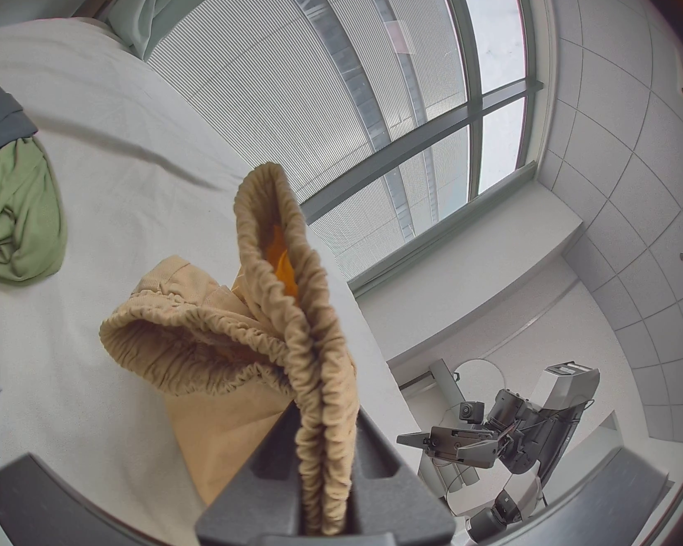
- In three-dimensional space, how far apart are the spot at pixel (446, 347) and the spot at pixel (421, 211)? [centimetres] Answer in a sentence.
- As the crow flies, the spot at pixel (446, 347) to the spot at pixel (421, 211) is 162.0 cm.
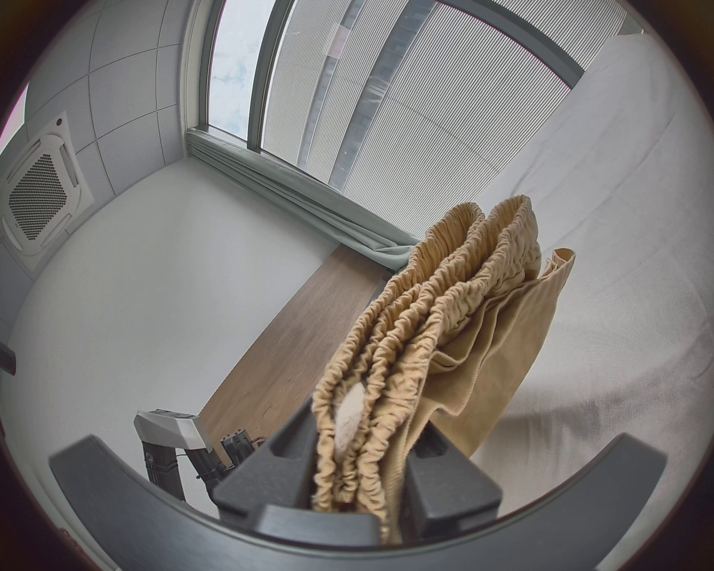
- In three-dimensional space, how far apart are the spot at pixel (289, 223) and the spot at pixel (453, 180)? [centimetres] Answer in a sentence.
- As the crow flies, the spot at pixel (289, 223) to the spot at pixel (453, 180) is 115.0 cm.
